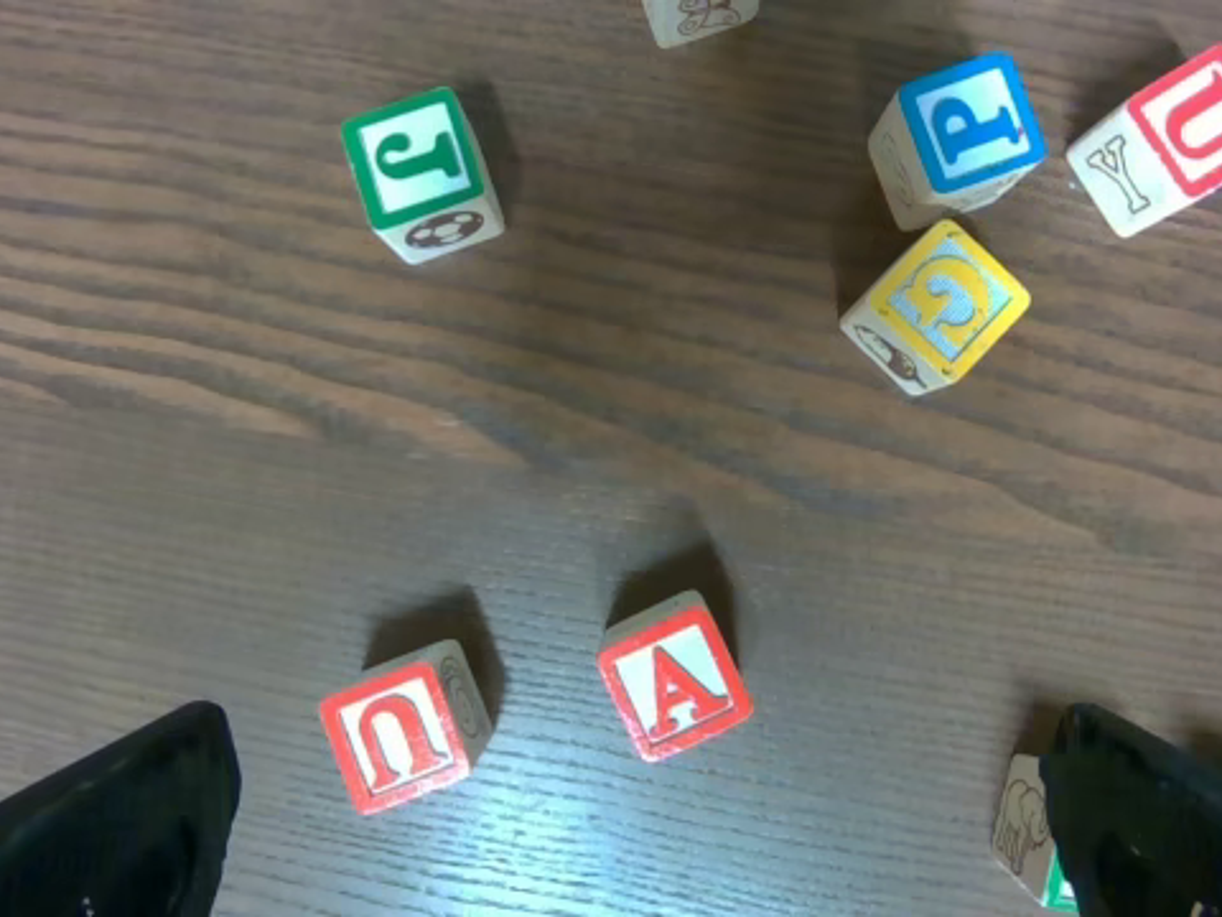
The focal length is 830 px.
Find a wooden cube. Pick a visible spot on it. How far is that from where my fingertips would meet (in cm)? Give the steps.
Where the fingertips would meet: pixel (623, 753), depth: about 9.5 cm
Wooden cube: pixel (935, 314), depth: about 20.1 cm
Forward = object depth - fingertip depth = 20.1 - 9.5 = 10.6 cm
Right of the fingertips: about 7.5 cm
Down from the fingertips: about -6.9 cm
Distance = sqrt(forward^2 + right^2 + down^2) = sqrt(10.6^2 + 7.5^2 + (-6.9)^2) = 14.7 cm
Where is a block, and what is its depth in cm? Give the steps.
Position in the image: (1195, 128)
Opposite edges: (1140, 91), (1205, 194)
Apparent size = sqrt((1205 - 1140)^2 + (194 - 91)^2) = 122 px
Actual size: about 3.0 cm
Depth = focal length * actual size / apparent size = 830 * 3.0 / 122 = 20.4 cm
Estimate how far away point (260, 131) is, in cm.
23.7
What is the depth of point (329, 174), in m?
0.236
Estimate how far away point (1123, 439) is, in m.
0.229
